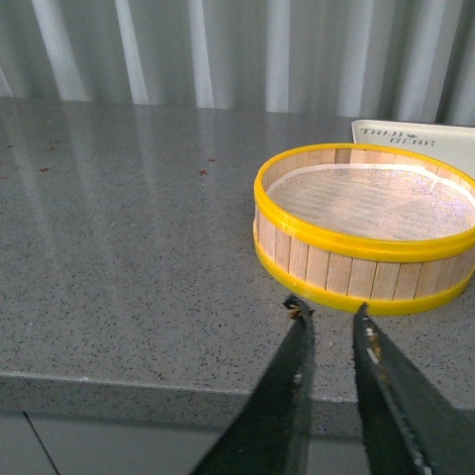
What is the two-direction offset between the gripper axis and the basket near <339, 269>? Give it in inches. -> Move the gripper 1.1 inches to the right and 3.8 inches down.
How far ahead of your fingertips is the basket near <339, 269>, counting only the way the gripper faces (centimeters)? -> 17.1 centimeters or so.
